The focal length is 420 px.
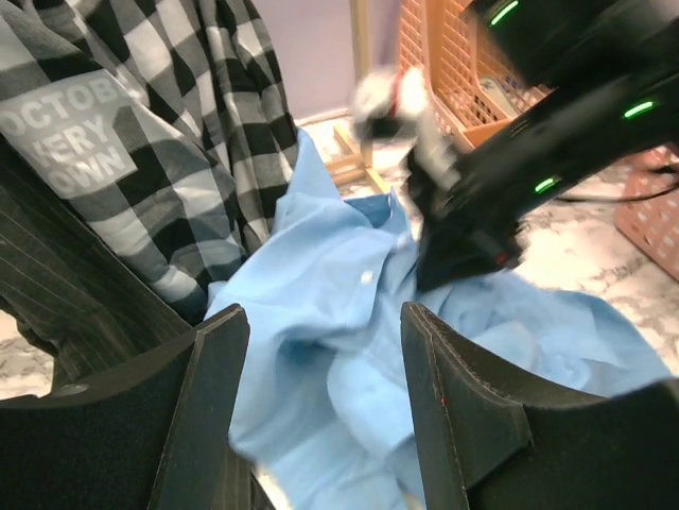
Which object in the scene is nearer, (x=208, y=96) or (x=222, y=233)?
(x=222, y=233)

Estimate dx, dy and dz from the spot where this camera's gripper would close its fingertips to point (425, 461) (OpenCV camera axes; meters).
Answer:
(0.029, 0.035, -0.038)

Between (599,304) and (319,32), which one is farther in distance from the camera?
(319,32)

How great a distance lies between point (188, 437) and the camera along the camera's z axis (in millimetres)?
91

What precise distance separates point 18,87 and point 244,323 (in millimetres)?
233

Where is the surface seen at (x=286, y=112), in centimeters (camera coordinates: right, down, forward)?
(-7.5, -19.8, 55.4)

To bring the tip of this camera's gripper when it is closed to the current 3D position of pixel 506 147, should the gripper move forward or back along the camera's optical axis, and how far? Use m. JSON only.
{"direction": "forward", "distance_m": 0.106}

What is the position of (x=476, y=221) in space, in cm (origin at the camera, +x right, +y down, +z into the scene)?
(8.7, -2.6, 27.2)

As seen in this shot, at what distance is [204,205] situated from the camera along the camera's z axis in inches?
14.36

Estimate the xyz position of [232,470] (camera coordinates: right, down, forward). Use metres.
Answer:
(-0.108, 0.205, 0.405)

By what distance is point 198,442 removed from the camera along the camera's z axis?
98mm

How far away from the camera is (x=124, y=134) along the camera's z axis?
30.1 cm

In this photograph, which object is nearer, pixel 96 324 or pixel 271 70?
pixel 96 324

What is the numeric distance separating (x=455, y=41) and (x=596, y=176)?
1.063 ft

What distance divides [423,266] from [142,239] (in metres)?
0.227

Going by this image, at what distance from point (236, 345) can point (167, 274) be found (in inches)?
10.33

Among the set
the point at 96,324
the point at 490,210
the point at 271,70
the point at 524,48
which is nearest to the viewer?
the point at 524,48

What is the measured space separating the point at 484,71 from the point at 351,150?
1.021ft

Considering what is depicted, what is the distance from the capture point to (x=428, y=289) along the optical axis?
0.350 m

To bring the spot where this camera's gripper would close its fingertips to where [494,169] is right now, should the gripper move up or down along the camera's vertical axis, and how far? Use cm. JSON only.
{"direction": "up", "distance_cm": 7.5}

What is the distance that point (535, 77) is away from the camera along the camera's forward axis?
0.226 m

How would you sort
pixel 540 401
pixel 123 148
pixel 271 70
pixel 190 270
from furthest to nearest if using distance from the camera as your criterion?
pixel 271 70
pixel 190 270
pixel 123 148
pixel 540 401

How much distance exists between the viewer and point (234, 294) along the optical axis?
364mm

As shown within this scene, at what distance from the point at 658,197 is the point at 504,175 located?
364 mm

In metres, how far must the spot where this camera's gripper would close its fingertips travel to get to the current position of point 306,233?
0.265

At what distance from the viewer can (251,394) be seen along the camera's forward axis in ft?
1.072

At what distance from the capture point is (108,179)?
29.9 cm
